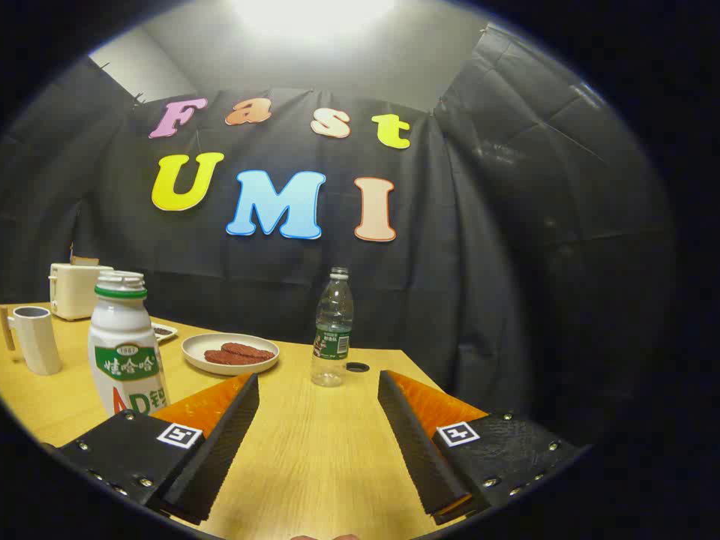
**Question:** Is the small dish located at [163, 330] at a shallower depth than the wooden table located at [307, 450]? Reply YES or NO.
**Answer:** NO.

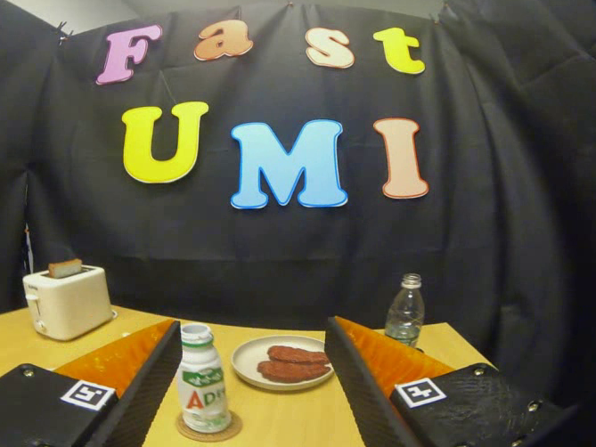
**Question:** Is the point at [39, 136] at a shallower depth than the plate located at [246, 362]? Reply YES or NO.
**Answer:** NO.

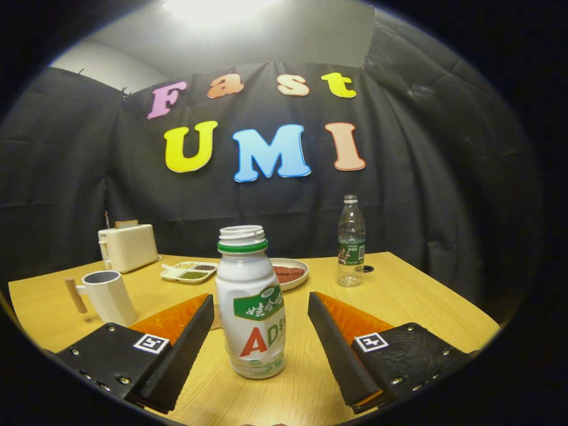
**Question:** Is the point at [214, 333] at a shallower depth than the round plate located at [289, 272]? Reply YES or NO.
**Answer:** YES.

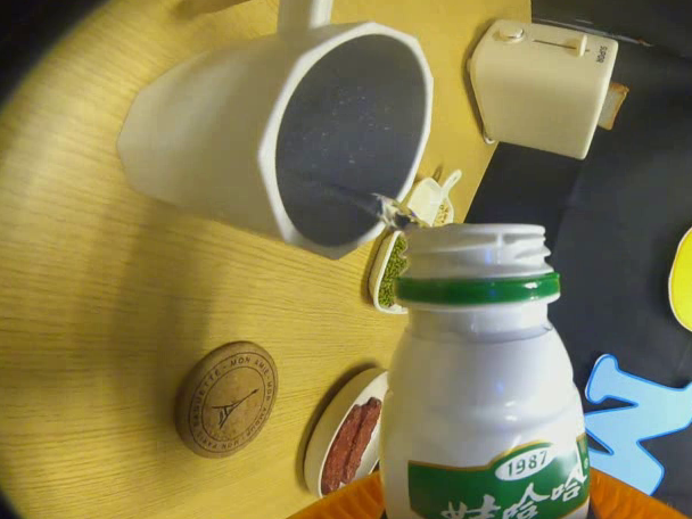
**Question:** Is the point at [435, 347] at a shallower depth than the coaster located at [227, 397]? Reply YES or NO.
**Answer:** YES.

